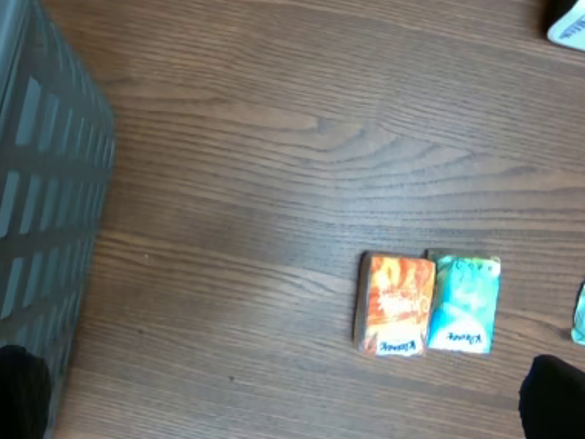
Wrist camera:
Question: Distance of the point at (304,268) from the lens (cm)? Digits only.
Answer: 40.7

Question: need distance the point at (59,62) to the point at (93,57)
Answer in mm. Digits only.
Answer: 203

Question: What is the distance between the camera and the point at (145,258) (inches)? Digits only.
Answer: 15.7

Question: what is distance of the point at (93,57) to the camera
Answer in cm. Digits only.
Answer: 39.2

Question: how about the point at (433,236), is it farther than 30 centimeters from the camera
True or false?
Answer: true

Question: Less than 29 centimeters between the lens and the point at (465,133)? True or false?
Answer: false

